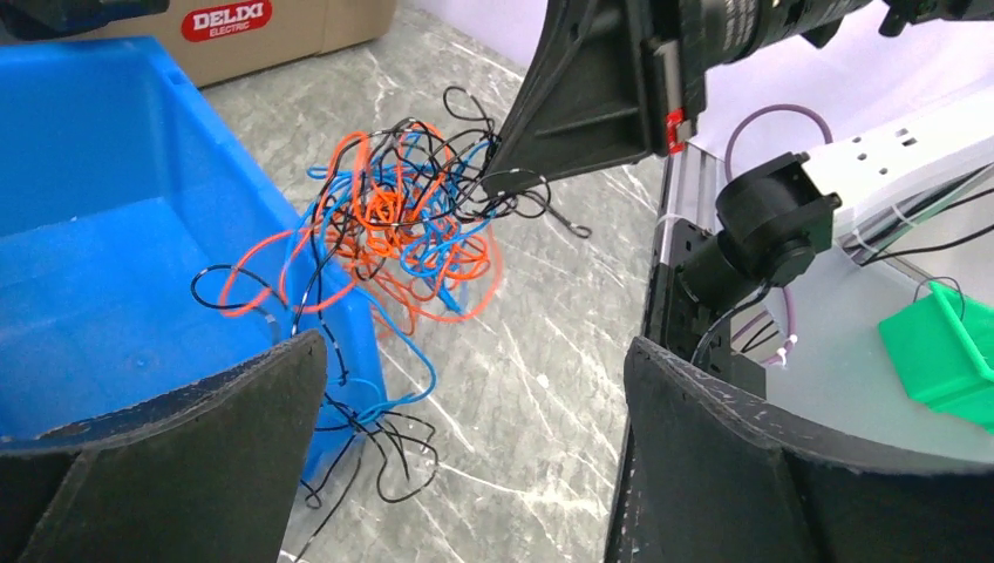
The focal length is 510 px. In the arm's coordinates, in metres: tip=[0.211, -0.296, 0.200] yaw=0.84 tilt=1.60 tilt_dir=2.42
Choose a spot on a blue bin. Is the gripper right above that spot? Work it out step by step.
Blue bin: at (140, 198)
Spot straight below the gripper: (367, 519)
Offset right in the picture ~ -0.186 m
Offset up in the picture ~ 0.174 m
Picture right, in the arm's axes = (cos(yaw), sin(yaw)) = (cos(0.84), sin(0.84)) = (0.667, 0.745)
Picture up, in the arm's axes = (-sin(yaw), cos(yaw)) = (-0.745, 0.667)
Move = offset right * picture right + offset up * picture up = -0.186 * (0.667, 0.745) + 0.174 * (-0.745, 0.667) = (-0.254, -0.023) m
Goal = tip + move = (0.211, -0.296) + (-0.254, -0.023) = (-0.043, -0.319) m
Distance to move = sqrt((-0.254)**2 + (-0.023)**2) = 0.255 m
Lined up (within 0.02 m)? 0.255 >= 0.02, so no
